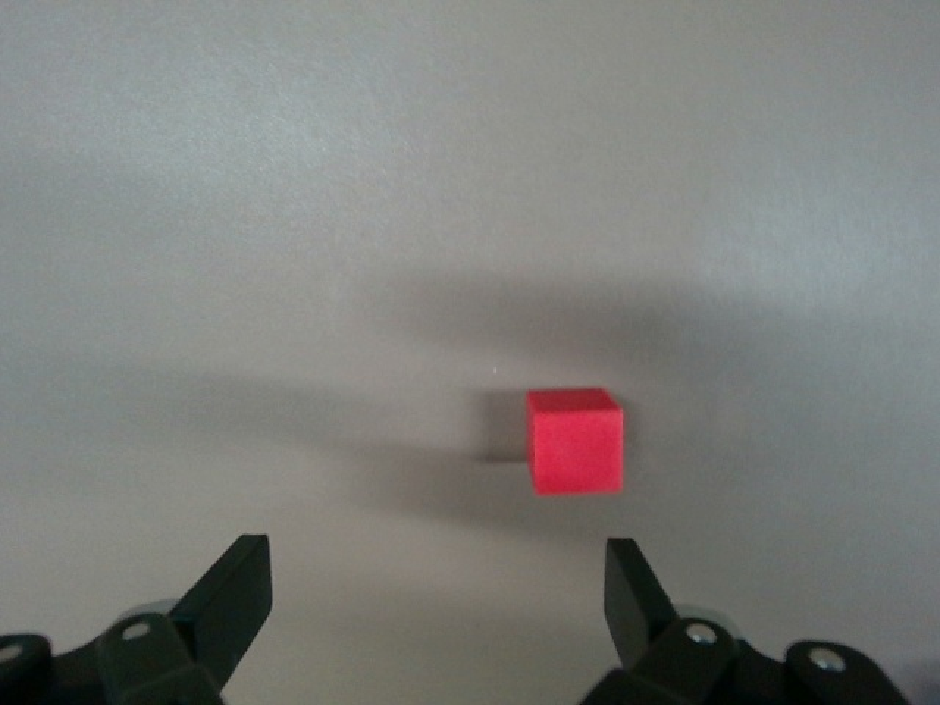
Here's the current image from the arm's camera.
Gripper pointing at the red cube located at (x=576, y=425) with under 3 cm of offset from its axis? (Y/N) N
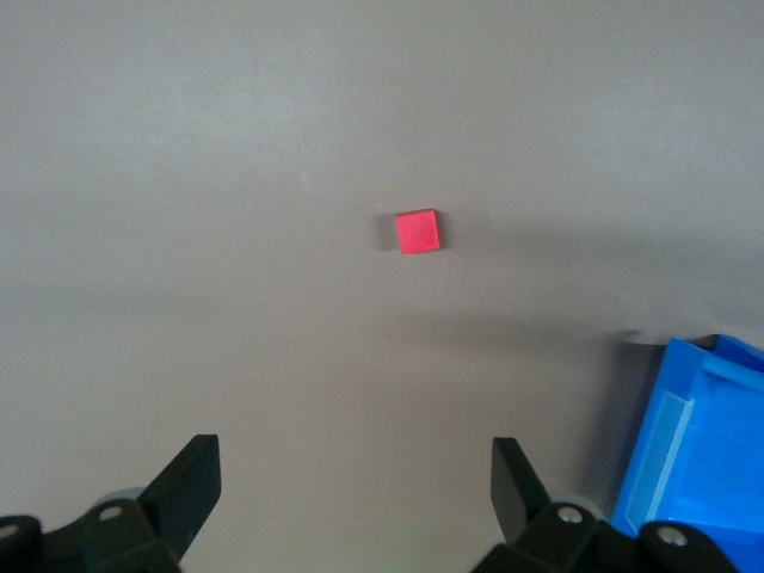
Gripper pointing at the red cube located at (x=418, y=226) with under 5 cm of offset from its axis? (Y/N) N
